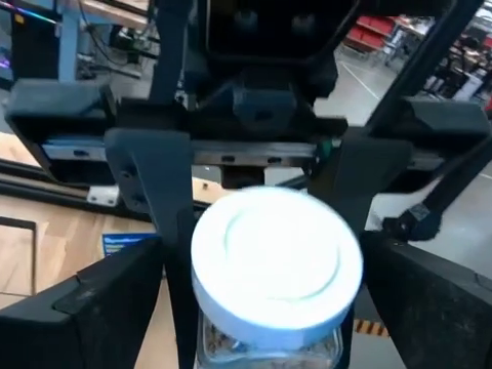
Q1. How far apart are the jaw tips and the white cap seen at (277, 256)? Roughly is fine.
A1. 0.02 meters

